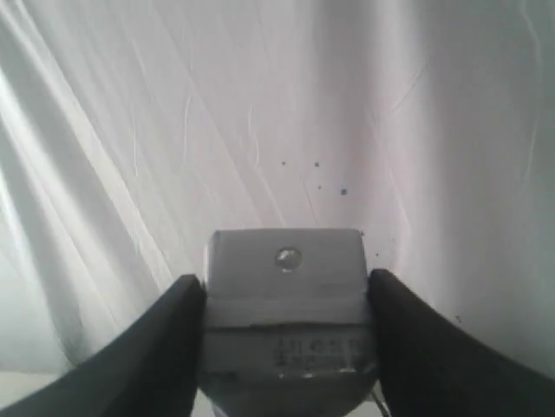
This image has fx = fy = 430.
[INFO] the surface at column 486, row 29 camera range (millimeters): 512
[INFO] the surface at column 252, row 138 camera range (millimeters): 698
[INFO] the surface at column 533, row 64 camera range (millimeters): 509
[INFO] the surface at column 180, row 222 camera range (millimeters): 835
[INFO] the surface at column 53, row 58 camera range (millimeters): 794
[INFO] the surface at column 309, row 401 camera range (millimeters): 104
